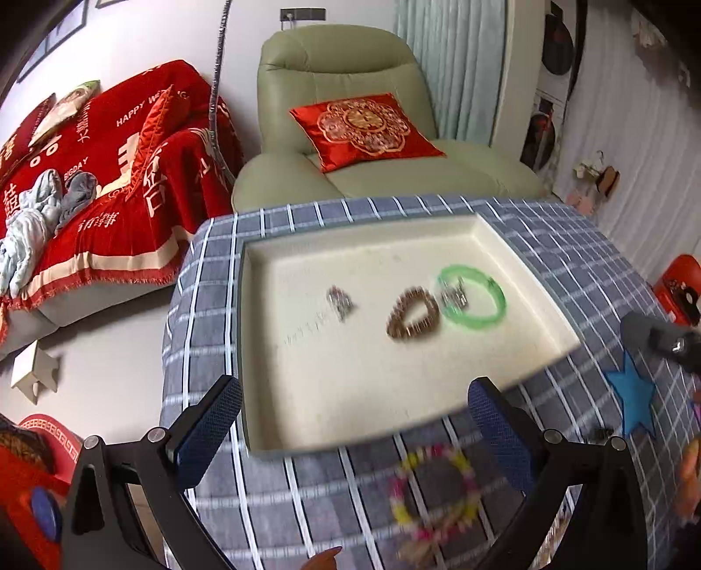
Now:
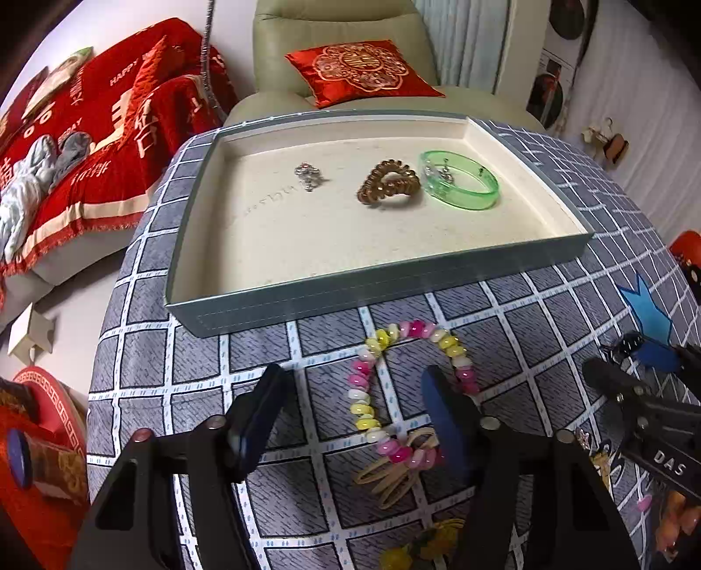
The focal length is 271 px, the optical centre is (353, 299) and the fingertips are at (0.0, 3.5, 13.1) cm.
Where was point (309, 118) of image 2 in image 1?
[332, 229]
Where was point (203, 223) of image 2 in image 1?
[250, 356]
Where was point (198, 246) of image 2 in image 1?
[251, 383]
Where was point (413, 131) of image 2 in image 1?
[428, 235]
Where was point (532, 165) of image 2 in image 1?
[536, 259]
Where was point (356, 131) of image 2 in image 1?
[376, 240]
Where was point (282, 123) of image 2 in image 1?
[306, 234]
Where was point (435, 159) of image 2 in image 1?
[451, 279]
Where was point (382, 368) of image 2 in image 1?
[413, 482]
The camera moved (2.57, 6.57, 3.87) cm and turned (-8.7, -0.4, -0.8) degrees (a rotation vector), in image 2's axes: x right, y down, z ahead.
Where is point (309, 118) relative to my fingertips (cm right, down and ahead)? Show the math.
Match in image 1: (332, 229)
Lens distortion: too large to triangulate
Estimated depth ≈ 22.6 cm
Right of the camera ≈ -4.4 cm
Down from the camera ≈ -18.3 cm
Offset = (right, down, depth) - fingertips = (-4.4, -18.3, 22.6) - (0.0, 3.5, 13.1) = (-4.4, -21.8, 9.5) cm
Would the fingertips close on that exact spot? no
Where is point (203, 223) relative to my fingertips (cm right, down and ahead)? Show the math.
Match in image 1: (250, 356)
Lens distortion: too large to triangulate
Estimated depth ≈ 16.4 cm
Right of the camera ≈ -10.5 cm
Down from the camera ≈ -5.4 cm
Offset = (right, down, depth) - fingertips = (-10.5, -5.4, 16.4) - (0.0, 3.5, 13.1) = (-10.5, -8.9, 3.3) cm
Would the fingertips close on that exact spot? no
